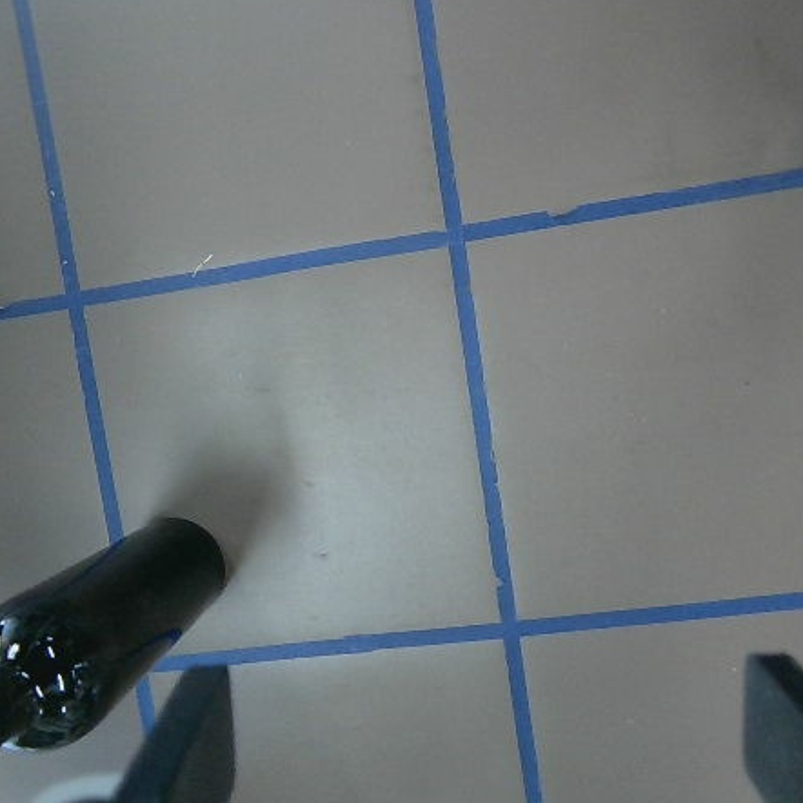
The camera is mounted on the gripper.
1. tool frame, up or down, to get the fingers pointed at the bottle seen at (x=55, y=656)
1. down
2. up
1.
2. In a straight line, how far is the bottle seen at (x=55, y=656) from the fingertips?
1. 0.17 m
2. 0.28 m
2.
